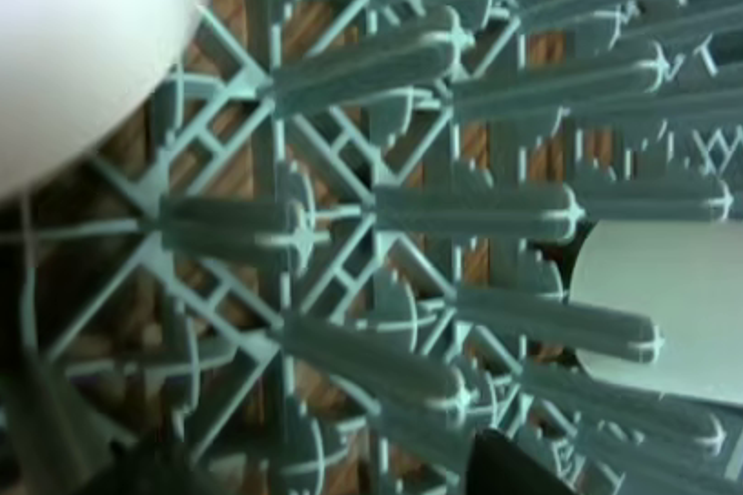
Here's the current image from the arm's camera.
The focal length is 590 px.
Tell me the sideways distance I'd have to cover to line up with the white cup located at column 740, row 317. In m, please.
Right 0.133 m.
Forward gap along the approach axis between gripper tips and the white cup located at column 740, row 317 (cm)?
9.0 cm.
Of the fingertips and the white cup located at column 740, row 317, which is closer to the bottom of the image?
The fingertips.
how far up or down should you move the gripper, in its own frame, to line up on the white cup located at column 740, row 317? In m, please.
Down 0.029 m.
